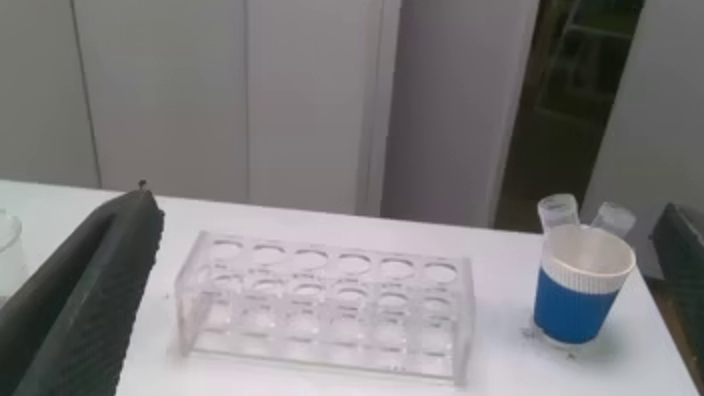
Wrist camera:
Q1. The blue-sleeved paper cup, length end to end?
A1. 10.2 centimetres

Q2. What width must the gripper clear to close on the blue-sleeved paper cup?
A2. 6.5 centimetres

